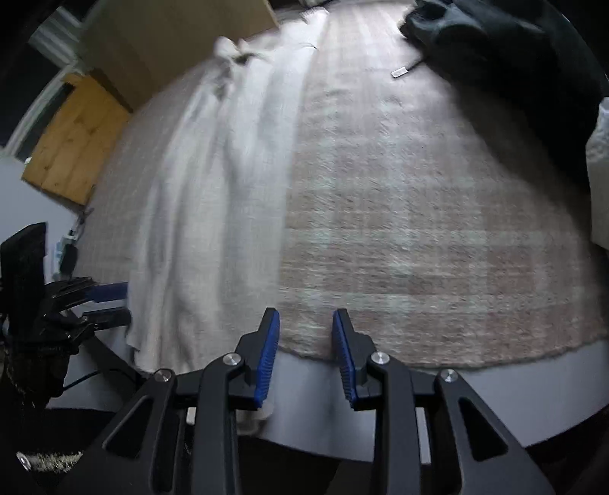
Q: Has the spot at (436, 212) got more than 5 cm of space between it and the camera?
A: yes
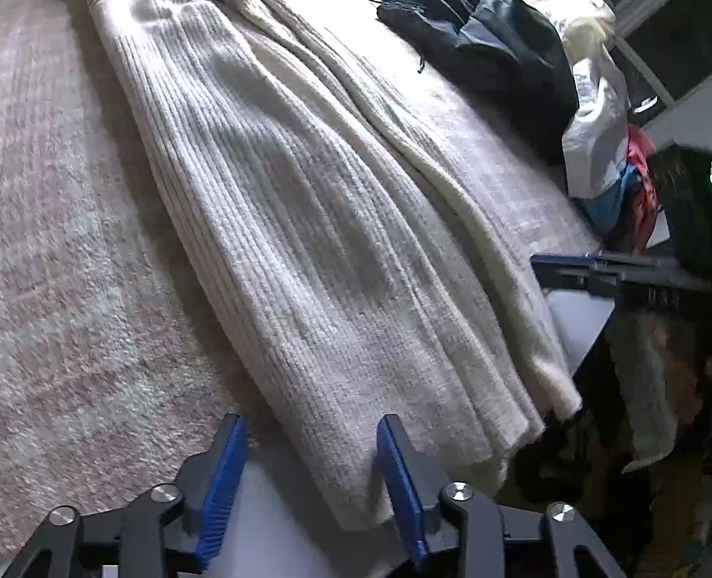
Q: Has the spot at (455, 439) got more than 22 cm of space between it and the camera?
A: no
